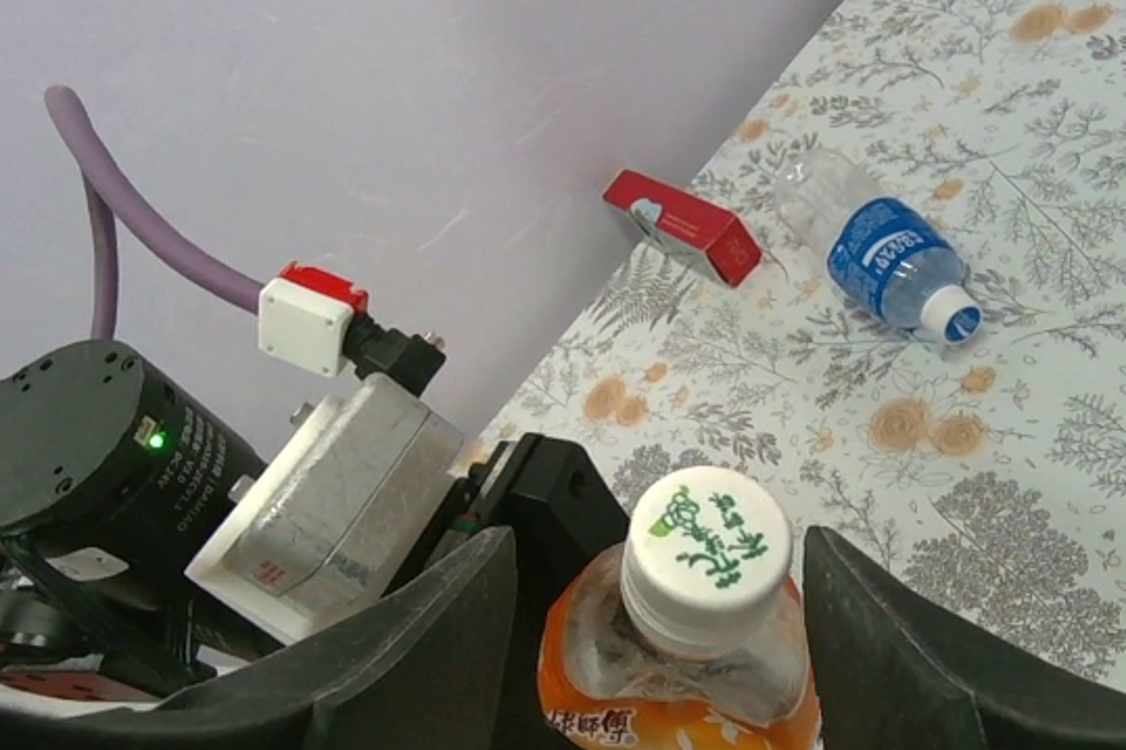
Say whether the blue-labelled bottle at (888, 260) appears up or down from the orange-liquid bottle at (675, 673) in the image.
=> up
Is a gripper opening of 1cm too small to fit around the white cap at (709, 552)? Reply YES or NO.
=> YES.
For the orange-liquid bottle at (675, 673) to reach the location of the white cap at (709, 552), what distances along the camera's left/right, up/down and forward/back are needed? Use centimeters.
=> 0.5 right, 3.0 up and 3.1 back
